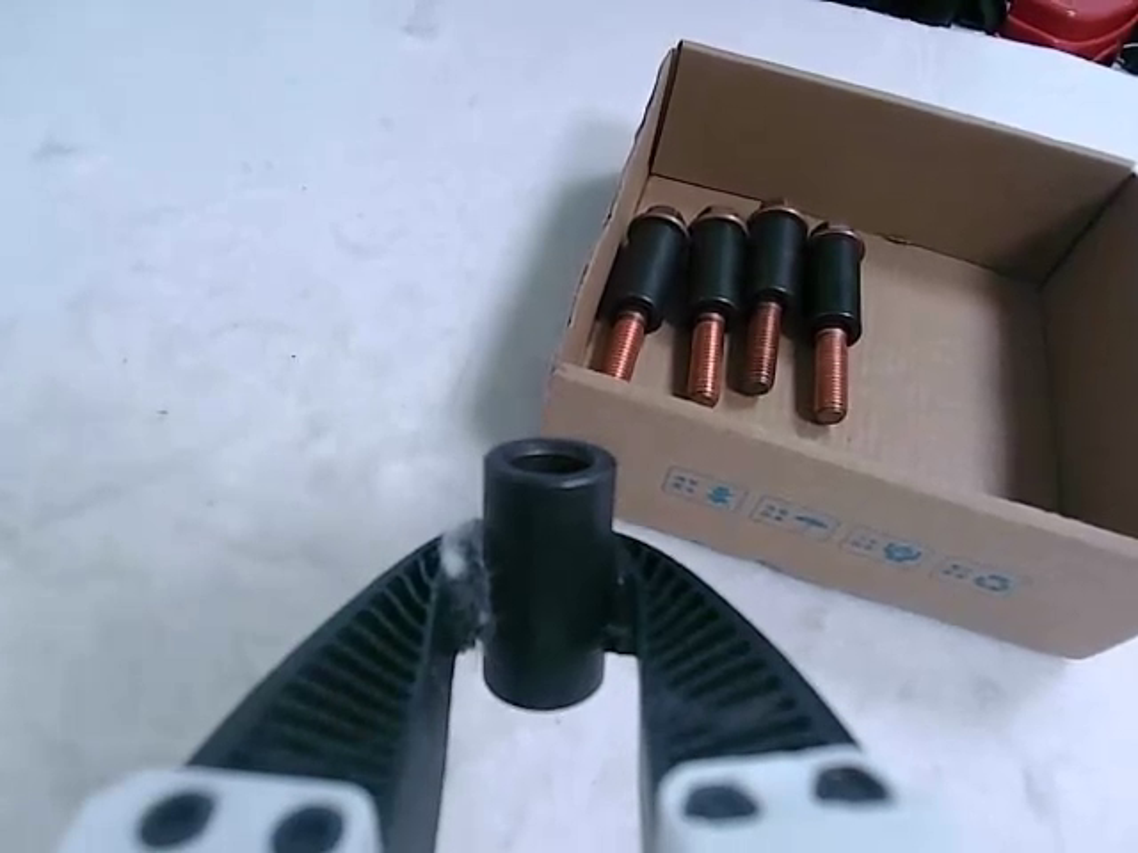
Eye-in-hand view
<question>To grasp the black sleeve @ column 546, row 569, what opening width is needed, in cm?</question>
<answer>2.0 centimetres</answer>
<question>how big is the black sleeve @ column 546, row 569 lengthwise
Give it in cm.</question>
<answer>4.2 centimetres</answer>
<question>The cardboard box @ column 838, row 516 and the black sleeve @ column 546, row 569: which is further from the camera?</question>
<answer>The cardboard box</answer>
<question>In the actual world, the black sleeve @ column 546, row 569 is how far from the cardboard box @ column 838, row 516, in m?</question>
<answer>0.087 metres</answer>
